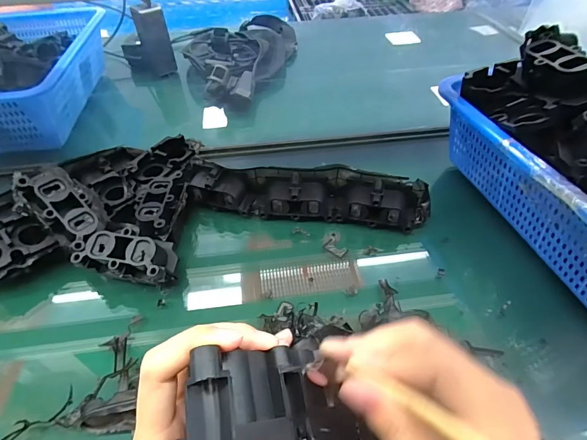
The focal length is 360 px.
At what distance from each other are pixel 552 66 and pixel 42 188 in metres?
0.549

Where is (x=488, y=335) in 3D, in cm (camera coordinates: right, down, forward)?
(26.2, 15.6, 47.9)

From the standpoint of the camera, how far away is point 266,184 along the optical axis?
0.466 m

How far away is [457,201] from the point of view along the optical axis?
0.533 meters

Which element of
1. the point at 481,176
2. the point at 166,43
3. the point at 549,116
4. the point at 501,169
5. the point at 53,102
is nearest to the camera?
the point at 549,116

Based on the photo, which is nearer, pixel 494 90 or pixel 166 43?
pixel 494 90

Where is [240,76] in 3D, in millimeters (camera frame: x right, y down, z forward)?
(-101, -274, 681)

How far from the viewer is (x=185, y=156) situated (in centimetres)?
51.3

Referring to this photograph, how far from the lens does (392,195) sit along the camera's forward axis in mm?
442

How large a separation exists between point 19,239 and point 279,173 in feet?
1.026

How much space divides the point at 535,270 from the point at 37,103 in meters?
0.711

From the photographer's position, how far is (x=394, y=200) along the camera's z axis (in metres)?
0.436

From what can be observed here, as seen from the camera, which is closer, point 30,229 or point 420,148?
point 30,229

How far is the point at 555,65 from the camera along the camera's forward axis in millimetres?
361

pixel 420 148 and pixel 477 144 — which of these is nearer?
pixel 477 144

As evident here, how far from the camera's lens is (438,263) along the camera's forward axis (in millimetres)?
566

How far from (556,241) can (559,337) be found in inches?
4.60

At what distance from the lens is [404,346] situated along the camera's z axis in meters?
0.160

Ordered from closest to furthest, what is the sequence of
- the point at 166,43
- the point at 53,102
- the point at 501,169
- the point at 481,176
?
the point at 501,169 < the point at 481,176 < the point at 53,102 < the point at 166,43

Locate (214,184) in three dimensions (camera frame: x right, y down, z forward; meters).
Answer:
(-0.103, -0.046, 0.461)

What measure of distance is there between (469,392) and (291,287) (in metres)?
0.662

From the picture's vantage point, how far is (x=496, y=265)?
47.2 cm

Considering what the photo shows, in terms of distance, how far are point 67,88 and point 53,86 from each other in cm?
5.6
